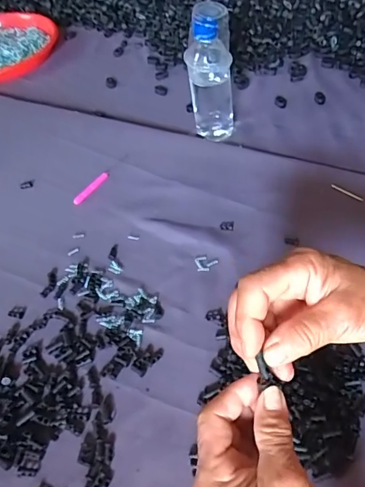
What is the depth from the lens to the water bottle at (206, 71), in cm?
61.7
